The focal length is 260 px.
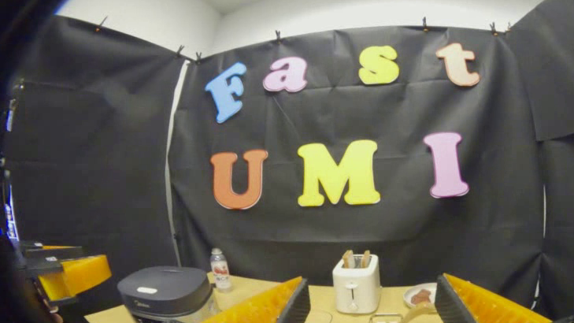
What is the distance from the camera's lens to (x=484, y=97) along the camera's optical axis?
85.2 cm

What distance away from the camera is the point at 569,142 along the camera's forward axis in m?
0.49

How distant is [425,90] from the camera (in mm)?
1011

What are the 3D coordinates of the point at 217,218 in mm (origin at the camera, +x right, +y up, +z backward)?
(-365, -310, -1224)

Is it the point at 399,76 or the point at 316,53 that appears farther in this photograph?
the point at 316,53

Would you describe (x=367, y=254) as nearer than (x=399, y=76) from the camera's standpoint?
Yes

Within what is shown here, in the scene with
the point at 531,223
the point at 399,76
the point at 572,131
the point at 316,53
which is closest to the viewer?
the point at 572,131

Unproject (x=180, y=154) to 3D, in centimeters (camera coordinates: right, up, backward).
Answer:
(-62.7, 5.9, -137.9)

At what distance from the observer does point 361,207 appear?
0.99 m

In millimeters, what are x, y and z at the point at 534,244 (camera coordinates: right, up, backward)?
(996, -391, -612)

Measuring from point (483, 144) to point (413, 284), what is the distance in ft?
2.47

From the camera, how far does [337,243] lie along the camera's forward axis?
38.71 inches

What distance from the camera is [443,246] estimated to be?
80.2cm

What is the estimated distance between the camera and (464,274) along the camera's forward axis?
28.89 inches

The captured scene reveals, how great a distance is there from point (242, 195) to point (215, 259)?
397mm

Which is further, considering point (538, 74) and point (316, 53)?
point (316, 53)

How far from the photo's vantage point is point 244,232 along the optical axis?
115.5cm

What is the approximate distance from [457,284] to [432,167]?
0.93 m

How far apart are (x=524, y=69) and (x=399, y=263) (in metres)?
1.26

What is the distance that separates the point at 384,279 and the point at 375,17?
1.71 meters

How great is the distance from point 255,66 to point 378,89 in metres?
0.74

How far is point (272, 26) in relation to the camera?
1642 mm

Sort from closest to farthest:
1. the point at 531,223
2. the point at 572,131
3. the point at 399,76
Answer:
the point at 572,131 → the point at 531,223 → the point at 399,76
